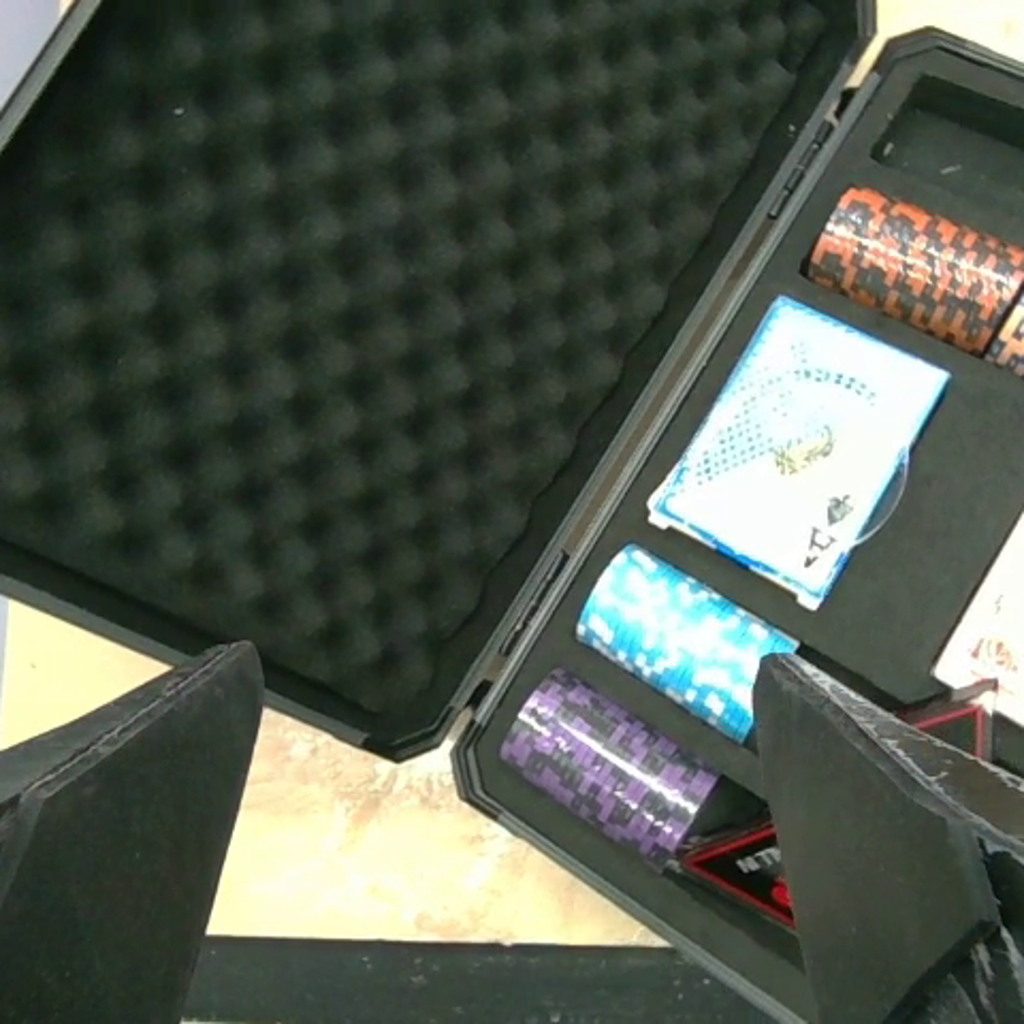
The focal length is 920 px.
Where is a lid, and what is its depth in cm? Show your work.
Pixel: (222, 395)
Endpoints: (31, 75), (614, 430)
Span in the image = √((614 − 31)² + (430 − 75)²) = 683 px
Physical span ≈ 20.6 cm
Depth = focal length × physical span ÷ span in the image = 920 × 20.6 ÷ 683 = 27.7 cm
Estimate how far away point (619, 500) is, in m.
0.334
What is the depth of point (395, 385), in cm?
30.8
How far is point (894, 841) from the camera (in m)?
0.089
